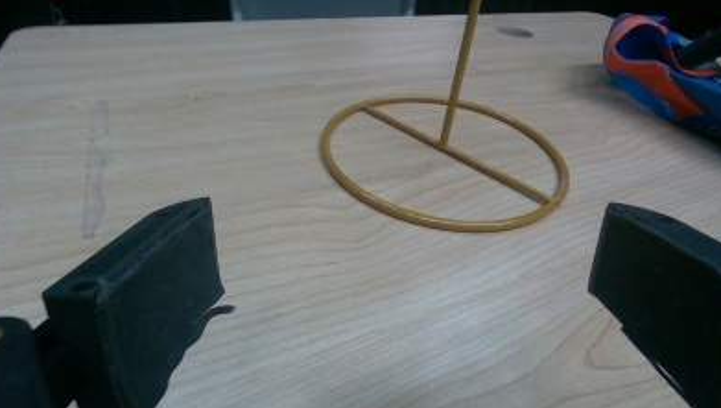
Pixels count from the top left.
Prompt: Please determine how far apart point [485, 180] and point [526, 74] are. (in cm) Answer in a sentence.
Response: The estimated distance from point [526, 74] to point [485, 180] is 21.7 centimetres.

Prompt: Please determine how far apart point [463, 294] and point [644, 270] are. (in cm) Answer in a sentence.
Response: The estimated distance from point [644, 270] to point [463, 294] is 10.0 centimetres.

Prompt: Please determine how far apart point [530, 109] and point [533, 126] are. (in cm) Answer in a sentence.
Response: The estimated distance from point [533, 126] to point [530, 109] is 3.0 centimetres.

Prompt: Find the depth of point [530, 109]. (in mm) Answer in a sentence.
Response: The distance from the camera to point [530, 109] is 332 millimetres.

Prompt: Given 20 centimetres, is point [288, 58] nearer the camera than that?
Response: No.

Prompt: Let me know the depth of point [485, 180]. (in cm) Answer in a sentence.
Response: Looking through the camera, point [485, 180] is about 24.3 centimetres away.

